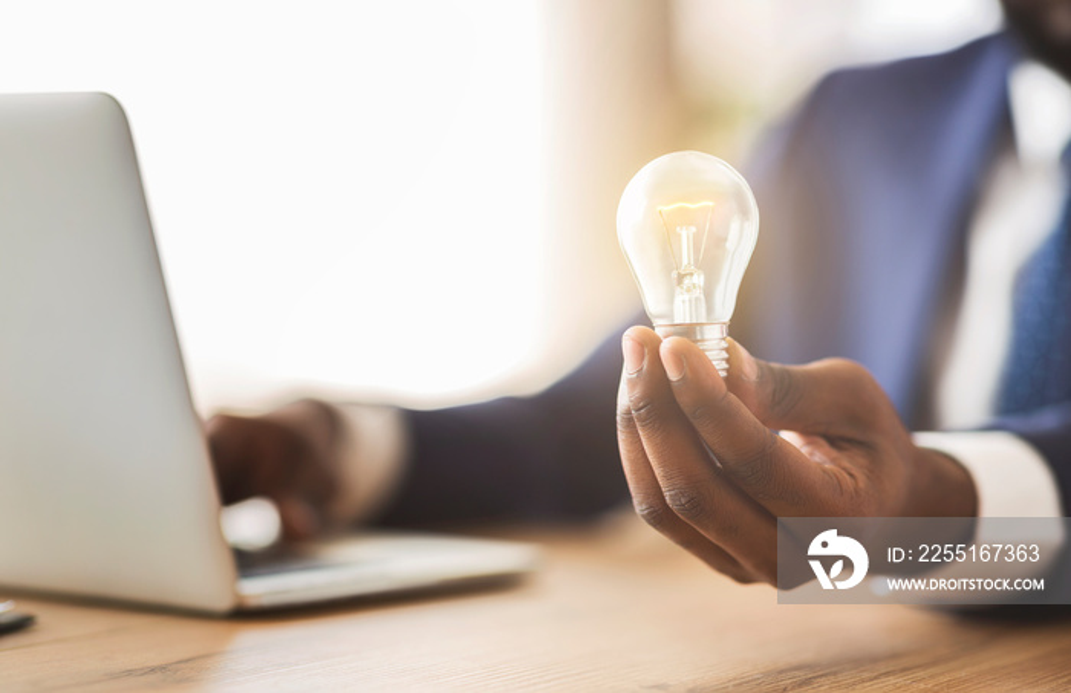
Input: Range to the laptop keyboard near [277, 562]? A rough figure will do.
Output: About 776 mm.
Input: Edge to edge, how wide is the white shirt cuff near [1004, 497]? A rough figure will do.
Output: Around 70 mm, I'd say.
Input: How much is the width of the suit lapel near [921, 216]? A rough figure will do.
Output: Approximately 92 mm.
Input: Say which is nearer to the lens: the suit lapel near [921, 216] or the white shirt cuff near [1004, 497].
Output: The white shirt cuff, by the look of it.
